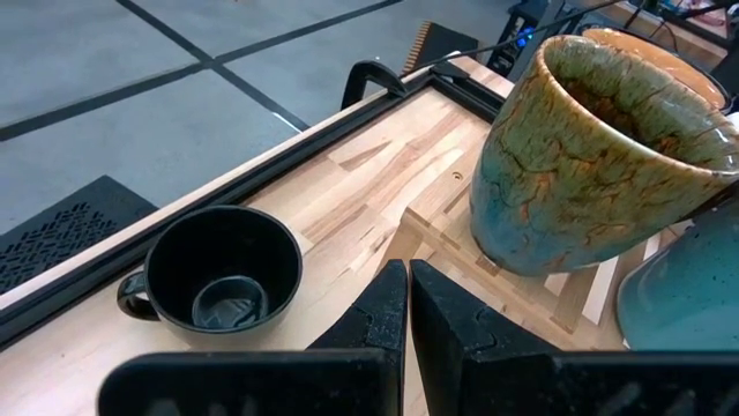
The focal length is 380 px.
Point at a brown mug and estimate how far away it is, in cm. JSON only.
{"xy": [601, 150], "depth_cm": 14.6}
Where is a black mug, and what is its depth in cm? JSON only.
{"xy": [222, 275], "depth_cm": 35.3}
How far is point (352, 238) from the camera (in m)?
0.438
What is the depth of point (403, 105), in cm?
64.2
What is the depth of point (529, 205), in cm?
18.1
